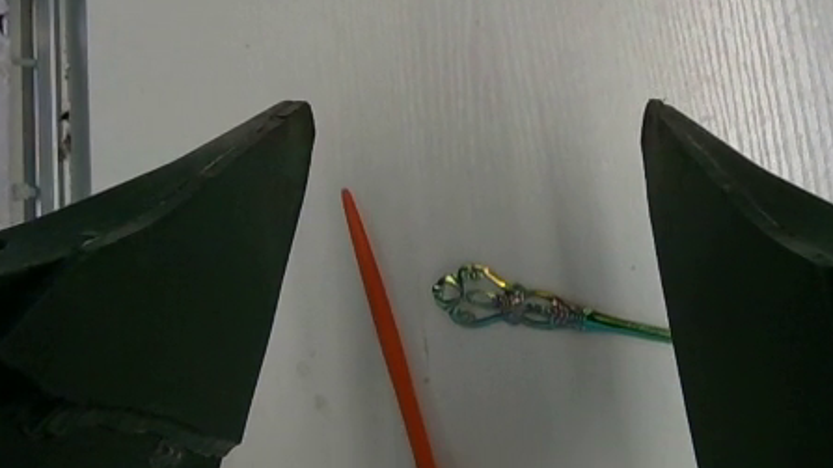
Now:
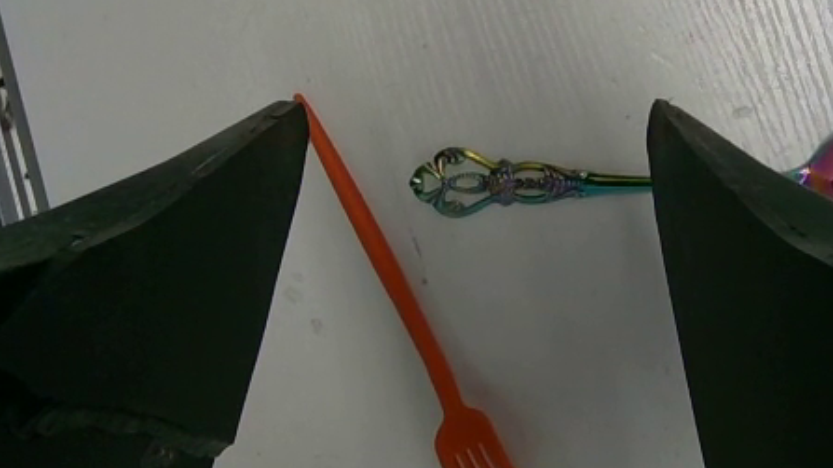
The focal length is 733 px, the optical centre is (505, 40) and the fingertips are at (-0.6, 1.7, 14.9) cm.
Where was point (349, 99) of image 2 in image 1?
[391, 206]
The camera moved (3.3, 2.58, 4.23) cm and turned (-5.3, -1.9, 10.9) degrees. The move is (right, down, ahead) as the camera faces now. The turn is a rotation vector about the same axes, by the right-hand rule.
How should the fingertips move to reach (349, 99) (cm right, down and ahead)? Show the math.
Match in image 1: (391, 206)
Lens distortion: small
Without the rotation = (391, 206) rotated by (5.3, 1.9, -10.9) degrees = (444, 152)
Disparity in x = 444 - 349 = 95 px
Pixels from centre = 444 - 505 = -61 px
Depth = (focal length * move right - pixels from centre * move ahead) / disparity = (733 * 3.3 - (-61) * 4.23) / 95 = (2418.9 - (-258.03)) / 95 = 2676.93 / 95 = 28.2 cm
Right of the camera = (x - centre x) * depth / focal length = (349 - 505) * 28.2 / 733 = -6.0 cm
Down from the camera = (y - centre y) * depth / focal length = (99 - 40) * 28.2 / 733 = 2.3 cm
From the fingertips = (right, down, depth) - fingertips = (-6.0, 2.3, 28.2) - (-0.6, 1.7, 14.9) = (-5.4, 0.6, 13.3) cm
Between the fingers? no
